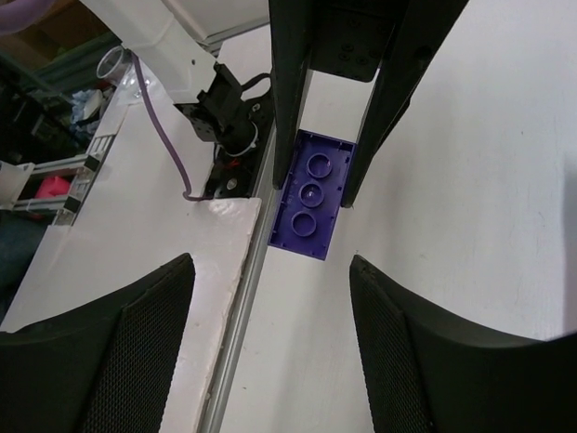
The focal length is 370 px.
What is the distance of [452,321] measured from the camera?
3.30 inches

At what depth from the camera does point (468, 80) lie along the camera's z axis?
45.6cm

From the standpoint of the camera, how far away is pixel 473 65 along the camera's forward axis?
1.517 feet

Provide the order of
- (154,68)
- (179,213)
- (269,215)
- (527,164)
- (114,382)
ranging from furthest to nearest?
(179,213), (269,215), (154,68), (527,164), (114,382)

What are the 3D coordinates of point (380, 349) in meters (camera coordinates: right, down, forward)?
(0.026, 0.038, 0.102)

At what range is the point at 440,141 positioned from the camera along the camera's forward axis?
43.8 centimetres

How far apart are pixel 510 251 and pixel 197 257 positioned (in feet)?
1.34

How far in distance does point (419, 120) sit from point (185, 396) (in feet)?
1.51

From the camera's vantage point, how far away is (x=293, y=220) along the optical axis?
0.19m

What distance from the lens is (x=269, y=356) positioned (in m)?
0.43

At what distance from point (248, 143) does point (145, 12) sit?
0.758 ft

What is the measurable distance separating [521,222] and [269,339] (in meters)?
0.30

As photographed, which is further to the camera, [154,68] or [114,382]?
[154,68]

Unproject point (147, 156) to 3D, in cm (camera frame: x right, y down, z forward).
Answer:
(-29.6, -12.5, 76.1)

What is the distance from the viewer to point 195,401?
1.453 feet

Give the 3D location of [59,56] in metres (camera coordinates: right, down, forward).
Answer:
(-2.603, -1.817, 4.097)

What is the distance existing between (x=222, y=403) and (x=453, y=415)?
0.43 meters

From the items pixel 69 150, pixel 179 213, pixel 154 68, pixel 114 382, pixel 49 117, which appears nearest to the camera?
pixel 114 382

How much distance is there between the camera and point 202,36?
0.85 meters

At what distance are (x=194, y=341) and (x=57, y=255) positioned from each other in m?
0.48

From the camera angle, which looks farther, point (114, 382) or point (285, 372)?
point (285, 372)

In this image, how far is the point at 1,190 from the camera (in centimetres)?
93.2
